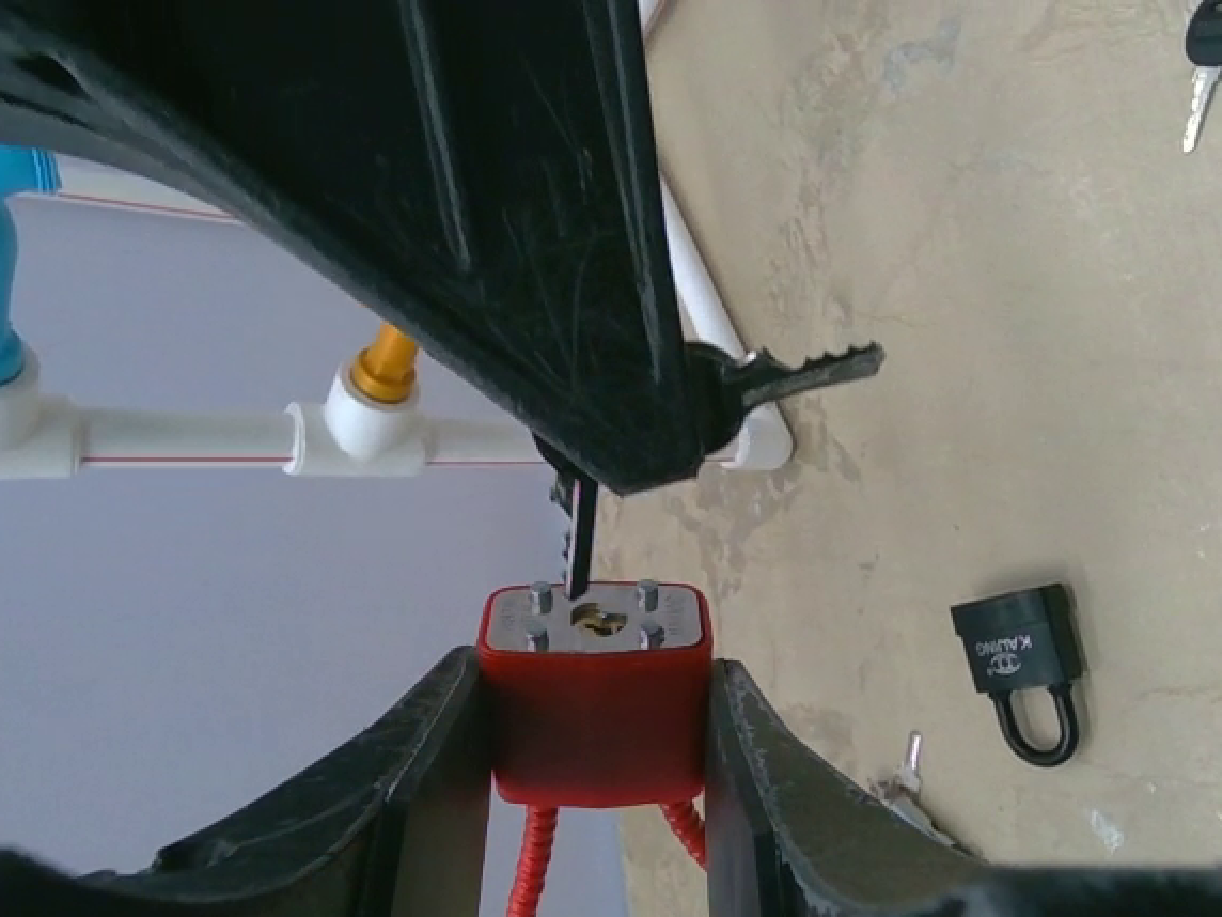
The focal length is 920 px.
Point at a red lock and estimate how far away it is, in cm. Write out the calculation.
Pixel: (594, 663)
Edges: (593, 582), (593, 806)
Span in pixels = 806 - 582 = 224 px
Physical span ≈ 3.3 cm
Distance from the camera = focal length * physical span / span in pixels = 920 * 3.3 / 224 = 13.6 cm
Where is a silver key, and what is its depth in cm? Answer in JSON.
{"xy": [1205, 75], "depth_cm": 39.7}
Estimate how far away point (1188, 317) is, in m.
0.407
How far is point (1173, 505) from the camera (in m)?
0.414
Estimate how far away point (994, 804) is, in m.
0.495
